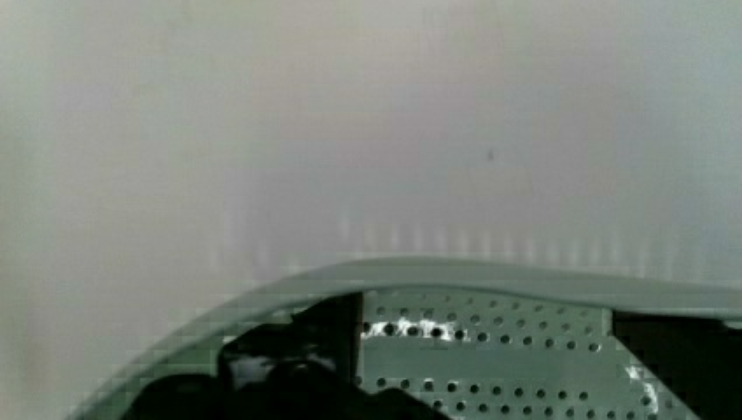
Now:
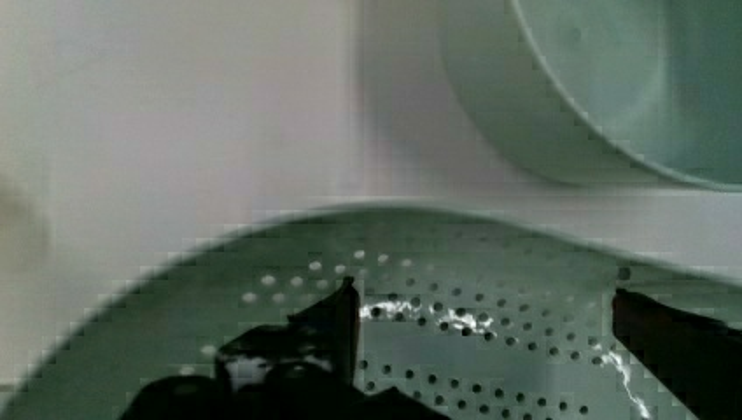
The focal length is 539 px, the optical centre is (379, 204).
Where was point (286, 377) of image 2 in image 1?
on the gripper
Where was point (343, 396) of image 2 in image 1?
on the gripper
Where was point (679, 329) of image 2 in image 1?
on the gripper
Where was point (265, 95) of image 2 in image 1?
out of view
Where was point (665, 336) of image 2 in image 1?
on the gripper
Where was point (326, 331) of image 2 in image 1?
on the gripper
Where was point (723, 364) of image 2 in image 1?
on the gripper
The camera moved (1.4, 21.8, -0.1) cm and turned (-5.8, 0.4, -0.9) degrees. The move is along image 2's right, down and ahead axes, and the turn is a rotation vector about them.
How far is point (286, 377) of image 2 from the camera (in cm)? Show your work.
Same point in image 1: it moves with the camera, so can't triangulate
Depth ~ 10.1 cm
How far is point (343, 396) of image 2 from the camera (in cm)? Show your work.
Same point in image 1: it moves with the camera, so can't triangulate
Depth ~ 9.4 cm
